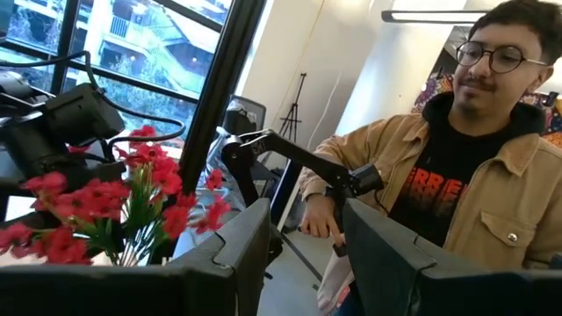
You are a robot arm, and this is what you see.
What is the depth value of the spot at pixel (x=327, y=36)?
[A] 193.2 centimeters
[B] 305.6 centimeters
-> B
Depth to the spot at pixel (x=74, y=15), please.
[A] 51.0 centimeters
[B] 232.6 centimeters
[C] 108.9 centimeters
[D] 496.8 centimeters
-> B
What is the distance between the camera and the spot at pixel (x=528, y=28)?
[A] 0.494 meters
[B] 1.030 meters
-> A
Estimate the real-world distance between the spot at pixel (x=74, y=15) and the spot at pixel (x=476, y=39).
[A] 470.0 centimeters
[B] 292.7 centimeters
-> B
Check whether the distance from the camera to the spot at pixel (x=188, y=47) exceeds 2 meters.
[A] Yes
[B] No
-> A
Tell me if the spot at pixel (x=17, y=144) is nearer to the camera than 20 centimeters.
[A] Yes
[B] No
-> B
